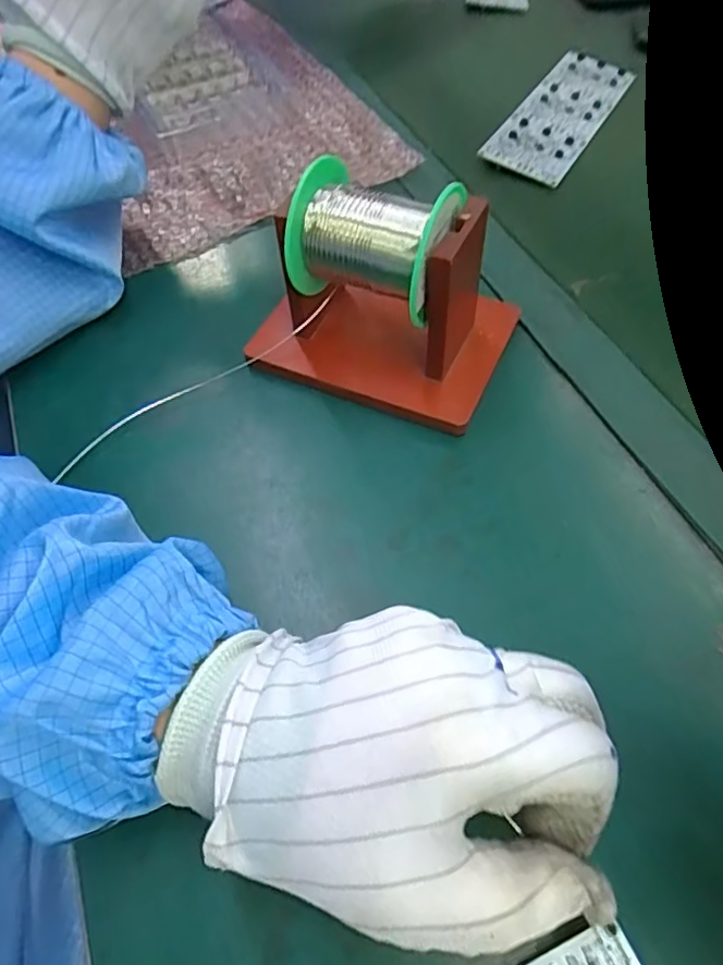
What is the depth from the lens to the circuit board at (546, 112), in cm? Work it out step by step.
Edge pixels: (597, 58), (513, 173)
Physical size across the line of sight ~ 12.1 cm
Size in the image = sqrt((597 - 513)**2 + (173 - 58)**2) = 142 px
Focal length ~ 620 px
Distance from the camera = focal length * physical size / size in the image = 620 * 12.1 / 142 = 52.8 cm
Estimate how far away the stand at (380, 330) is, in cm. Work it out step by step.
Edge pixels: (283, 272), (505, 351)
Physical size across the line of sight ~ 12.9 cm
Size in the image = sqrt((505 - 283)**2 + (351 - 272)**2) = 236 px
Distance from the camera = focal length * physical size / size in the image = 620 * 12.9 / 236 = 33.9 cm
